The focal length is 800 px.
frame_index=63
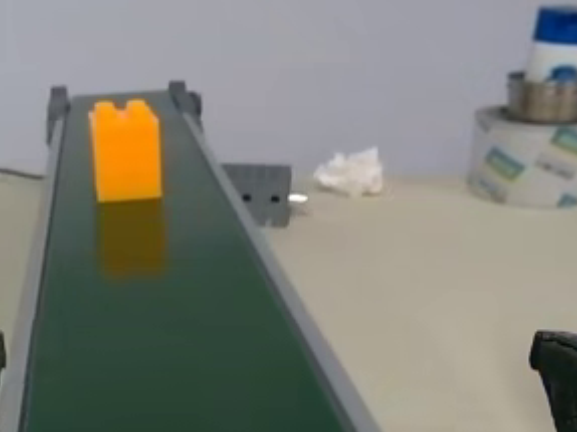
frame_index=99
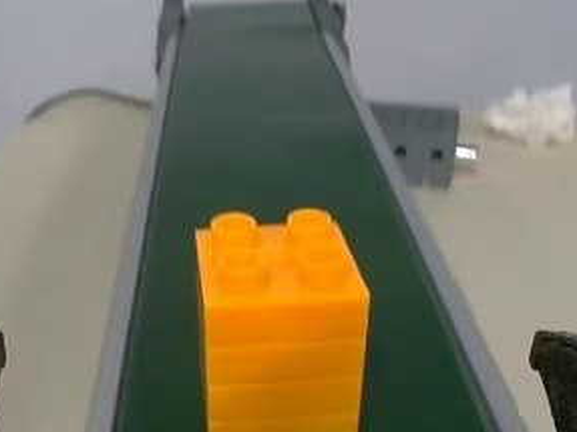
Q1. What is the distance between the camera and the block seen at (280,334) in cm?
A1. 12.9 centimeters

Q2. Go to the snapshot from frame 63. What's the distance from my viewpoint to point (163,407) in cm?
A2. 18.1 centimeters

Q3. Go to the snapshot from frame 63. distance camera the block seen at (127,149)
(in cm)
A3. 33.2 centimeters

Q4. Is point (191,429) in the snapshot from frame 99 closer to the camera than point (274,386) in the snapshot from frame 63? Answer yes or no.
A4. yes

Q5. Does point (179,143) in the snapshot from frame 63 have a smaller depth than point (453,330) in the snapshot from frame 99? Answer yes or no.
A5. no

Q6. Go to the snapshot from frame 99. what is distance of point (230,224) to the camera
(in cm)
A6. 13.6 centimeters

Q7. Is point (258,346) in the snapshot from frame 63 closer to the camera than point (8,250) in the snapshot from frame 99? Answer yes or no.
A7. yes

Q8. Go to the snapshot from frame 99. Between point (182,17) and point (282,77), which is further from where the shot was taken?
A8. point (182,17)

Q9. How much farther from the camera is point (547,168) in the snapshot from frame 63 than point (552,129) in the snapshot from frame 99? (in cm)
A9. 8.9 centimeters

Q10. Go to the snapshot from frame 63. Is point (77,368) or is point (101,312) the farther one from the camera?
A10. point (101,312)

